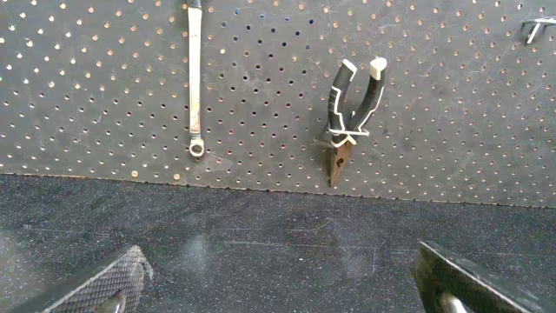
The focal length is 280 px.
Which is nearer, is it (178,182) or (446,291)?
(446,291)

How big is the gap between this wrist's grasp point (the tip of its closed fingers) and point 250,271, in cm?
18.8

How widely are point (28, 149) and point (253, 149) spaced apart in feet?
0.888

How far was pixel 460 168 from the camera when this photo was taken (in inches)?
14.71

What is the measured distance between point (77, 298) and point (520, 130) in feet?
1.525

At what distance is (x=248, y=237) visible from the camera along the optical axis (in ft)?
1.001

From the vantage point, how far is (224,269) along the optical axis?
268 mm

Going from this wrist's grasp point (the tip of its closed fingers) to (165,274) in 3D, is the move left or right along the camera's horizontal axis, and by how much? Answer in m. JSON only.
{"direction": "left", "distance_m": 0.097}

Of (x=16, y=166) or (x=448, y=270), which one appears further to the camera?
(x=16, y=166)

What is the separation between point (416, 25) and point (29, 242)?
0.444 m

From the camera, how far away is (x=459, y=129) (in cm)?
34.9

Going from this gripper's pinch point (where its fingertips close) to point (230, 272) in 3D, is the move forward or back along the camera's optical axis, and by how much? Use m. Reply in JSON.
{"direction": "forward", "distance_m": 0.169}

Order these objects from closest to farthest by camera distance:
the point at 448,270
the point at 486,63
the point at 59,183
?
the point at 448,270, the point at 486,63, the point at 59,183

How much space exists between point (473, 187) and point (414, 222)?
0.355 ft

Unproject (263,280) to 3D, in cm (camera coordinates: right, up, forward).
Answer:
(-0.8, -11.5, 26.3)

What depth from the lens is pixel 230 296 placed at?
0.246 meters

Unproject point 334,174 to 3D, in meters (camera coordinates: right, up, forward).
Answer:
(0.081, -0.022, 0.363)

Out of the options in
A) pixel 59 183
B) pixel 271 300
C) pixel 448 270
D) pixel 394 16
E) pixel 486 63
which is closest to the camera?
pixel 448 270

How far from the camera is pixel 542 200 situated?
400 mm

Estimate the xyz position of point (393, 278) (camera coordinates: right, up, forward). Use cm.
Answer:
(12.2, -12.1, 28.0)

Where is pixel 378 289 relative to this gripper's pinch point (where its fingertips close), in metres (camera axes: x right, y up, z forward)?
(0.102, -0.090, 0.171)

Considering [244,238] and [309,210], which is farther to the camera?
[309,210]

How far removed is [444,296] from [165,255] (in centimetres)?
25.2

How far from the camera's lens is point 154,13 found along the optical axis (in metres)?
0.281

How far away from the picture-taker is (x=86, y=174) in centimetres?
35.4

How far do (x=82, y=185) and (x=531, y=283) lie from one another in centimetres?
52.0

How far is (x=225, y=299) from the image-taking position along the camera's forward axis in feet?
0.796
